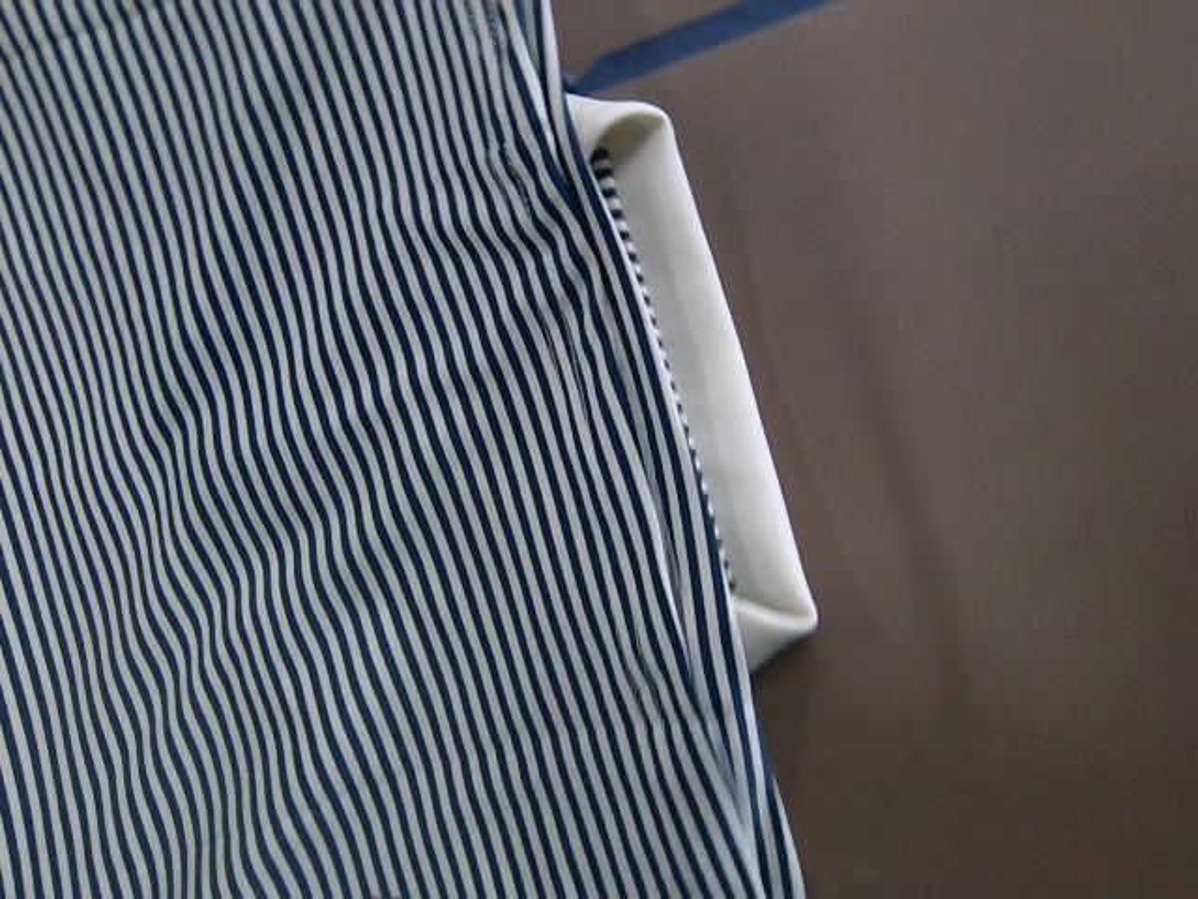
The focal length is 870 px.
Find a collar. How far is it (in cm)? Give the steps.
Position in the image: (701, 375)
Opposite edges: (616, 101), (790, 643)
Span in pixels = sqrt((790 - 616)**2 + (643 - 101)**2) = 569 px
Real span ~ 16.2 cm
Distance from the camera = focal length * real span / span in pixels = 870 * 16.2 / 569 = 24.8 cm
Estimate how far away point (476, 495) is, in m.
0.256
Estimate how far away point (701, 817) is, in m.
0.250
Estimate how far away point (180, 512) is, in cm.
27.2
